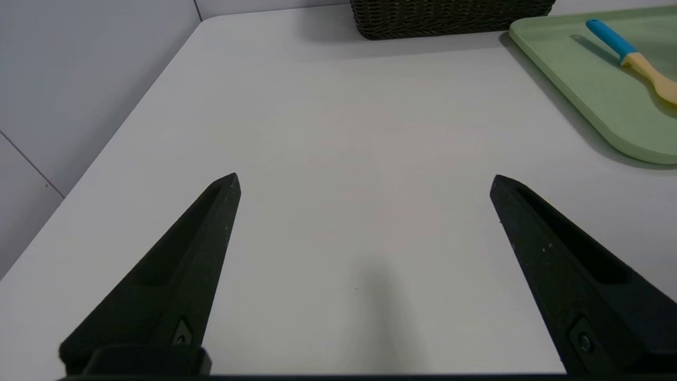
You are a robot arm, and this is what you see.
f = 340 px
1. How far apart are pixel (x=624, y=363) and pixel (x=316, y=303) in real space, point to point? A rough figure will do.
~147mm
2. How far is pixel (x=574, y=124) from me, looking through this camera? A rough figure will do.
~282mm
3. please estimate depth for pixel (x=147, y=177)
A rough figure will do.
~284mm
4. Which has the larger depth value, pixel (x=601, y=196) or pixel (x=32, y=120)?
pixel (x=32, y=120)
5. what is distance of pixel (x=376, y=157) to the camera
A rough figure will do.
~275mm
